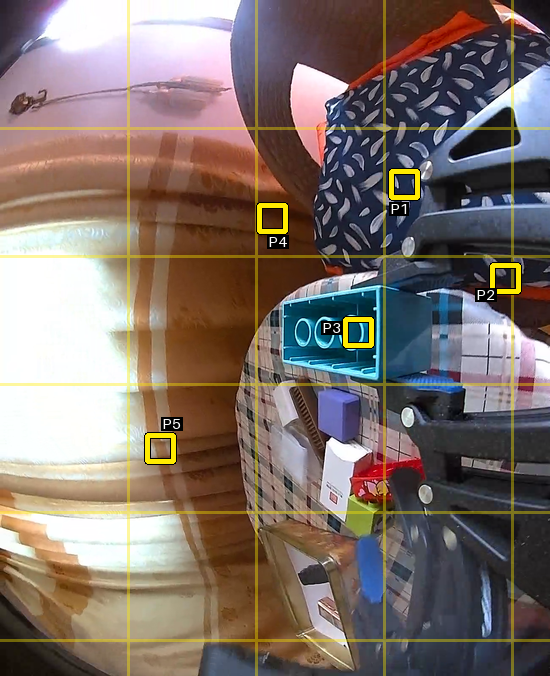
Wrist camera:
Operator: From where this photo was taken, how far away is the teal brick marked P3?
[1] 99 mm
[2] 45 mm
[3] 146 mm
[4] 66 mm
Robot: [1] 99 mm
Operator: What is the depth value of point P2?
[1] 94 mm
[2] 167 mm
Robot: [2] 167 mm
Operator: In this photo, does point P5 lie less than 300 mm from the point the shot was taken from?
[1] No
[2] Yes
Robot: [1] No
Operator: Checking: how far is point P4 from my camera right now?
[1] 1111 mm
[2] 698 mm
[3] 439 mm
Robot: [3] 439 mm
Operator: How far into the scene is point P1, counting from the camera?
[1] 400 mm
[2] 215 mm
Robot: [2] 215 mm
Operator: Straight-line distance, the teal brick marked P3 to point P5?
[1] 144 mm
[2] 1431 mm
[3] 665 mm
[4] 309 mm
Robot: [3] 665 mm
